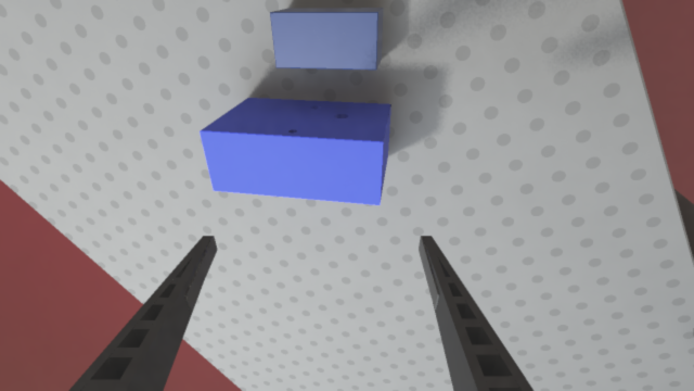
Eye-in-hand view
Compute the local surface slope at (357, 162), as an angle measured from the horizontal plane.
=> 0 degrees
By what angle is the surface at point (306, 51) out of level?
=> 0 degrees
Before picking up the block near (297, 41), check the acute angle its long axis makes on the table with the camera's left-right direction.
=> 1 degree
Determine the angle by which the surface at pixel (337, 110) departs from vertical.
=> 1 degree
